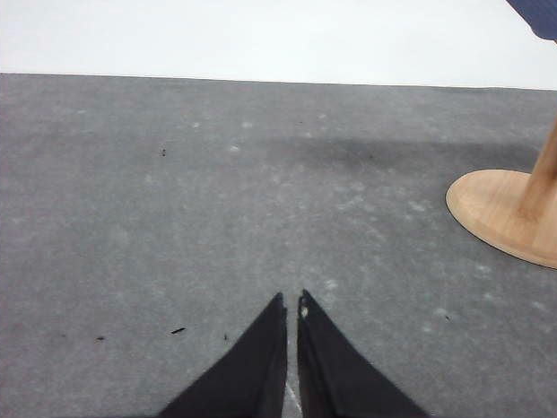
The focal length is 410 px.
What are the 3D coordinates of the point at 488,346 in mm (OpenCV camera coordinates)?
(132, 87, 254)

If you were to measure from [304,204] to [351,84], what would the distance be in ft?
1.356

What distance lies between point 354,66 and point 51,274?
0.586m

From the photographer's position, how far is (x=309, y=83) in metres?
0.708

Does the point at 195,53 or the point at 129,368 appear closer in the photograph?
the point at 129,368

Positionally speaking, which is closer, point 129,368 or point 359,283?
point 129,368

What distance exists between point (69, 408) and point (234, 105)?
0.462 meters

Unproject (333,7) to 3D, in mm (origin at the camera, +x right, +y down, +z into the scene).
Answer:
(88, -322, 651)

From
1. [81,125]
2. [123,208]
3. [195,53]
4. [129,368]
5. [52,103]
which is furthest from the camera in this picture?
[195,53]

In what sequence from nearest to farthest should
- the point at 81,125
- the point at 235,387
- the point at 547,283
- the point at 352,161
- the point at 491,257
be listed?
the point at 235,387
the point at 547,283
the point at 491,257
the point at 352,161
the point at 81,125

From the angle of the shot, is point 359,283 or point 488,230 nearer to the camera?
point 359,283

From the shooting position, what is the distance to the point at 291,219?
0.362m

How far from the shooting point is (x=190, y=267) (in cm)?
30.2

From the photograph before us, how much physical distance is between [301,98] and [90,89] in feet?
1.030

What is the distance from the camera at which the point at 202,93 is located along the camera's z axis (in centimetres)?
62.9

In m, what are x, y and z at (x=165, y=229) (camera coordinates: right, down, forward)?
(-0.093, 0.017, 0.339)

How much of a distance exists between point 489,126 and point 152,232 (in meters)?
0.495

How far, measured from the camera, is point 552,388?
231 millimetres

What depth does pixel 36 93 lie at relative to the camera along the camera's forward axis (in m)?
0.582

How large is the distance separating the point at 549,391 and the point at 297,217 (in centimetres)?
21.6

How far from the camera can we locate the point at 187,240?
32.8cm

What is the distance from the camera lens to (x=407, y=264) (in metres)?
0.318

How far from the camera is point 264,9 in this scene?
25.32 inches
